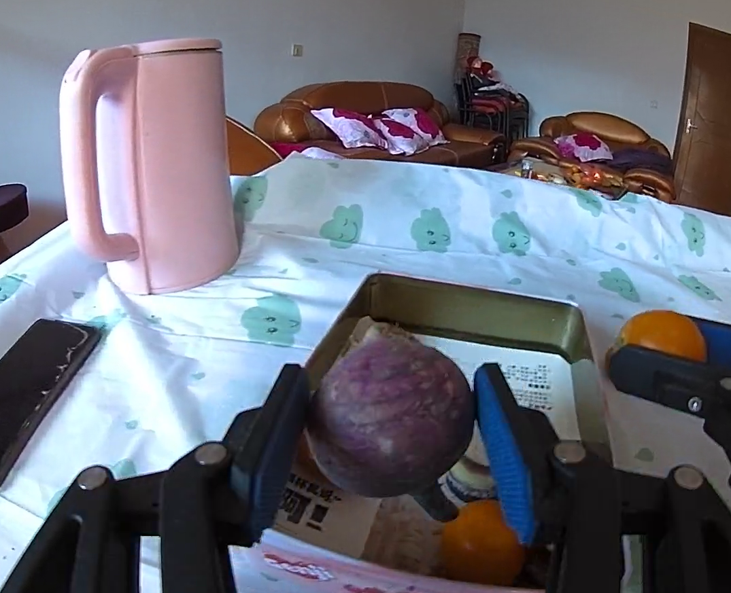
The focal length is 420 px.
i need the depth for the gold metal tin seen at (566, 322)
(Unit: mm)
259 mm
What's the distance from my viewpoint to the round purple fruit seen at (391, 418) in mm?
99 mm
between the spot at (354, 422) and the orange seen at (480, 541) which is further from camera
the orange seen at (480, 541)
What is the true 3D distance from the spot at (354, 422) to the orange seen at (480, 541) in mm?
82 mm
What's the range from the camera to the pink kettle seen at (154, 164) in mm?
291 mm
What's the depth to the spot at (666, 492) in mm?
59 mm
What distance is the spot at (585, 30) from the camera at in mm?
3240 mm
